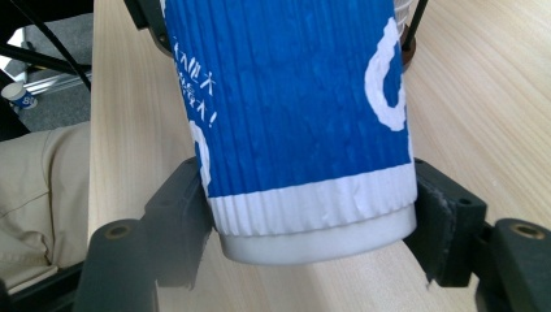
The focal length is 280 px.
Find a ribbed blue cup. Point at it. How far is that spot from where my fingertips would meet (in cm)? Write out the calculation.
Where the fingertips would meet: pixel (297, 177), depth ≈ 11.2 cm
Ribbed blue cup: pixel (286, 111), depth ≈ 6.3 cm
Ahead = object depth - fingertip depth = 6.3 - 11.2 = -4.9 cm
Right of the fingertips ≈ -0.6 cm
Down from the fingertips ≈ -1.8 cm
Total distance = √(ahead² + right² + down²) = √((-4.9)² + (-0.6)² + (-1.8)²) = 5.3 cm
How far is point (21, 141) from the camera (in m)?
0.33
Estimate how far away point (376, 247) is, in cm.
6.7
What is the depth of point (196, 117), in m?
0.07
